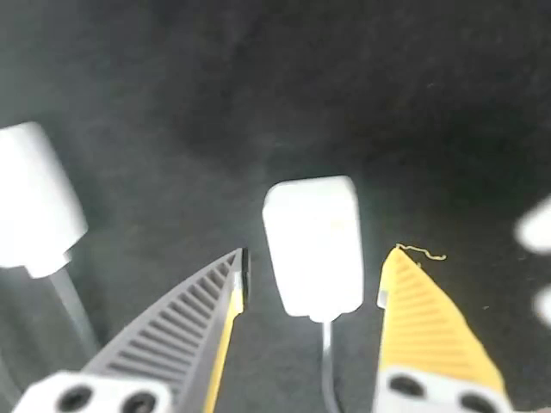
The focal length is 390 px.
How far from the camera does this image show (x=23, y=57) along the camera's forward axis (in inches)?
5.50

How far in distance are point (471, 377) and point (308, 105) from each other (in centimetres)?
9.6

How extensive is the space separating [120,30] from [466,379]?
14.0cm

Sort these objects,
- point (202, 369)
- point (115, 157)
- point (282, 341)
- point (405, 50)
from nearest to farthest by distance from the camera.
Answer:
point (202, 369) → point (405, 50) → point (115, 157) → point (282, 341)

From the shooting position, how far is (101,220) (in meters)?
0.16

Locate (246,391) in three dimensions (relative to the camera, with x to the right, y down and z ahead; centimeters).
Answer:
(-1.0, 9.3, 19.1)

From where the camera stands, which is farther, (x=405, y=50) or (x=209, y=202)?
(x=209, y=202)

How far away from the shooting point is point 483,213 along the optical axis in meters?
0.15

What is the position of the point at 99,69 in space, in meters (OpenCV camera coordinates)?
(-0.059, -0.047, 0.139)

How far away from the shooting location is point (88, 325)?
0.605ft

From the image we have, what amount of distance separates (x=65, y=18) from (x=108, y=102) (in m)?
0.03

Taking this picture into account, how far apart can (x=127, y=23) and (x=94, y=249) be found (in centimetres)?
9.2

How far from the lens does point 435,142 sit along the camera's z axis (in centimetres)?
14.0

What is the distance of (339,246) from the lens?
133 mm

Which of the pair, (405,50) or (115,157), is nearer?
(405,50)

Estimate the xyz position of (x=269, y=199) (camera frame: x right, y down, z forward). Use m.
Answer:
(0.001, -0.001, 0.139)

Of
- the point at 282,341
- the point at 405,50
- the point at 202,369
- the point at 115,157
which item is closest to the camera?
the point at 202,369

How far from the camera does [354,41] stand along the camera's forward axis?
129 mm

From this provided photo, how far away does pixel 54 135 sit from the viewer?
150 mm

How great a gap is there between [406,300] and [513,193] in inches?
2.89

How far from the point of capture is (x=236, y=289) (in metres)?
0.11

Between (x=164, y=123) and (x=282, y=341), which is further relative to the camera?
(x=282, y=341)

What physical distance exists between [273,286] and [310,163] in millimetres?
57
